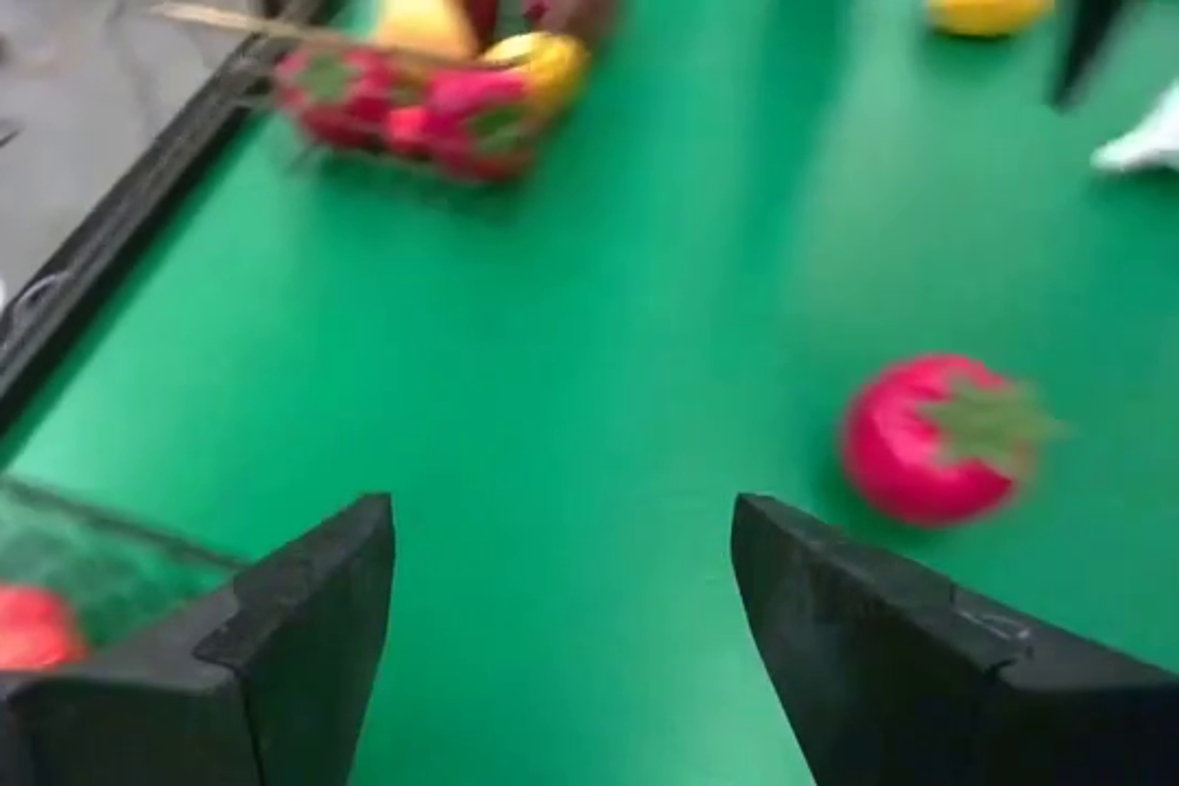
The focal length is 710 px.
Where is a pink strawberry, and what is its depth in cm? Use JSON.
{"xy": [479, 129], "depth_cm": 40.2}
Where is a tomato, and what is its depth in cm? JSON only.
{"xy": [948, 426], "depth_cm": 26.8}
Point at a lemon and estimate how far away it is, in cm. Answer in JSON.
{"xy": [551, 53], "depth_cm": 43.9}
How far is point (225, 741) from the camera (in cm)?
5.6
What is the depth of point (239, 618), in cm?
6.6
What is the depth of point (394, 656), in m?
0.302
